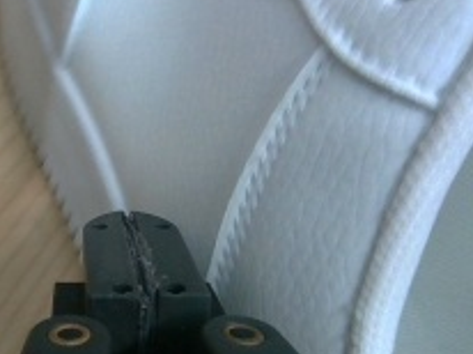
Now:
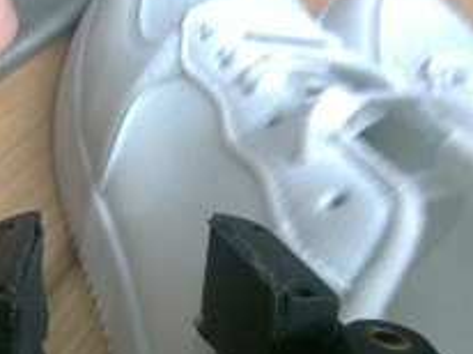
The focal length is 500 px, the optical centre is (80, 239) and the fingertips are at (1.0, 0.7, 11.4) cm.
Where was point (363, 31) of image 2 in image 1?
out of view
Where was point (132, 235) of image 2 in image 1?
[109, 107]
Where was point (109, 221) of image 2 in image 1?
[77, 97]
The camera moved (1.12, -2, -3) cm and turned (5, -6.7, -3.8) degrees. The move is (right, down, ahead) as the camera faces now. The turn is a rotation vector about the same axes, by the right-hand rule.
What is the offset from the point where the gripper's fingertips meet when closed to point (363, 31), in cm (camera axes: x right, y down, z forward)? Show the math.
Match in image 1: out of view, so can't triangulate
Depth ~ 19.8 cm
Right of the camera ~ 11.3 cm
Down from the camera ~ -8.4 cm
Offset = (right, down, depth) - fingertips = (11.3, -8.4, 19.8) - (1.0, 0.7, 11.4) = (10.3, -9.1, 8.4) cm
Between the fingers? no
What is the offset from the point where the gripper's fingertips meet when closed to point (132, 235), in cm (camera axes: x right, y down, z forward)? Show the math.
Match in image 1: (109, 107)
Lens distortion: small
Without the rotation = (109, 107) rotated by (-5, 6.7, 3.8) degrees = (174, 155)
Shift in y = 155 - 235 = -80 px
Pixels from centre = 155 - 239 = -84 px
Depth = (focal length * move down - pixels from centre * move ahead) / shift = (500 * (-2) - (-84) * (-3)) / (-80) = (-1000 - 252) / (-80) = -1252 / (-80) = 15.7 cm
Right of the camera = (x - centre x) * depth / focal length = (132 - 80) * 15.7 / 500 = 1.6 cm
Down from the camera = (y - centre y) * depth / focal length = (235 - 239) * 15.7 / 500 = -0.1 cm
Offset = (right, down, depth) - fingertips = (1.6, -0.1, 15.7) - (1.0, 0.7, 11.4) = (0.6, -0.8, 4.3) cm
Between the fingers? no
